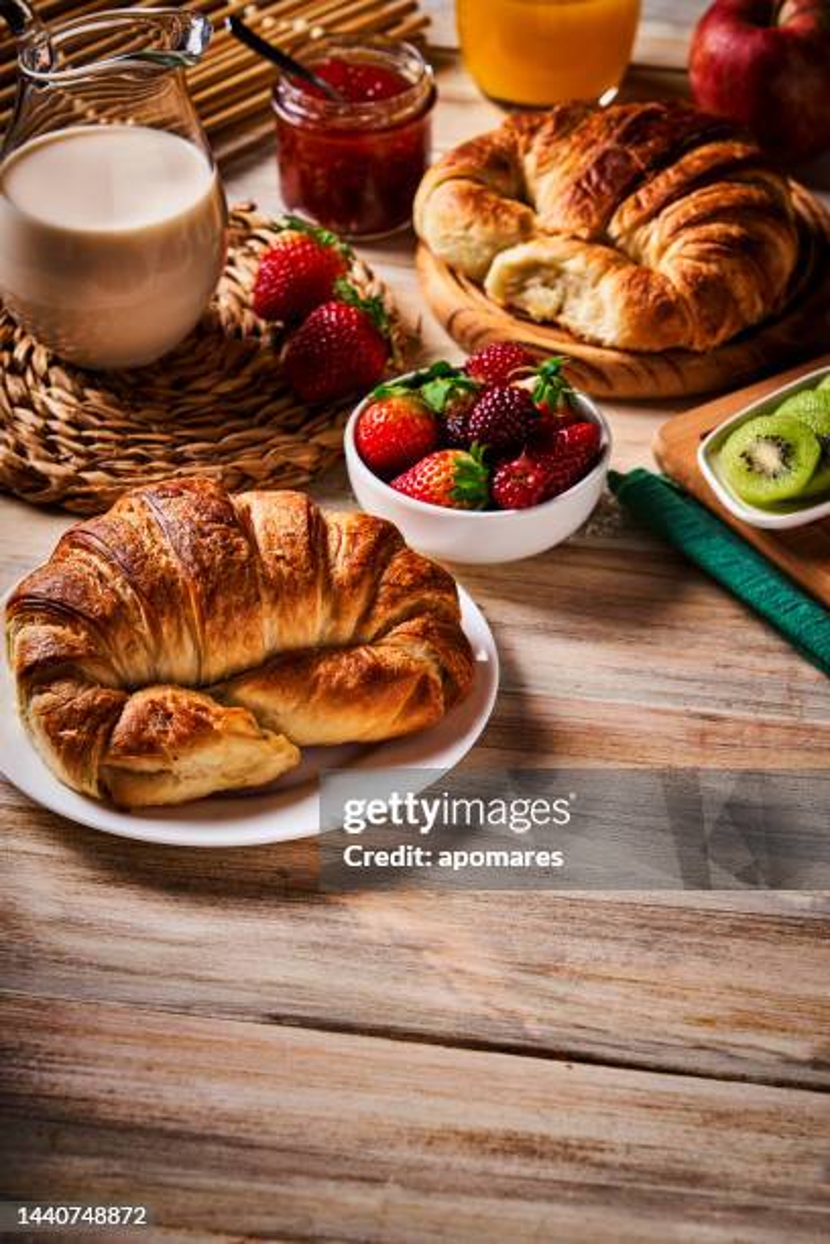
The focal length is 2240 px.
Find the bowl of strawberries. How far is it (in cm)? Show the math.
Position in the image: (481, 456)
Endpoints: (346, 456), (609, 454)
Size in the image = √((609 − 346)² + (456 − 454)²) = 263 px
True size ≈ 9.6 cm
Depth = focal length × true size / size in the image = 2240 × 9.6 / 263 = 81.8 cm
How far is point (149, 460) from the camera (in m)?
0.863
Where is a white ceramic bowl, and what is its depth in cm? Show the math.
Position in the image: (481, 523)
Endpoints: (367, 511), (595, 507)
Size in the image = √((595 − 367)² + (511 − 507)²) = 228 px
True size ≈ 8.3 cm
Depth = focal length × true size / size in the image = 2240 × 8.3 / 228 = 81.5 cm
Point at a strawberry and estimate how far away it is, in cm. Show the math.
Position in the image: (338, 348)
Endpoints: (300, 395), (379, 299)
Size in the image = √((379 − 300)² + (395 − 299)²) = 124 px
True size ≈ 4.9 cm
Depth = focal length × true size / size in the image = 2240 × 4.9 / 124 = 88.5 cm
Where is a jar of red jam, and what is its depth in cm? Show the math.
Position in the image: (354, 135)
Endpoints: (342, 232), (369, 39)
Size in the image = √((369 − 342)² + (232 − 39)²) = 195 px
True size ≈ 8.5 cm
Depth = focal length × true size / size in the image = 2240 × 8.5 / 195 = 97.6 cm
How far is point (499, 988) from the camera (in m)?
0.704
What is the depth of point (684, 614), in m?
0.825
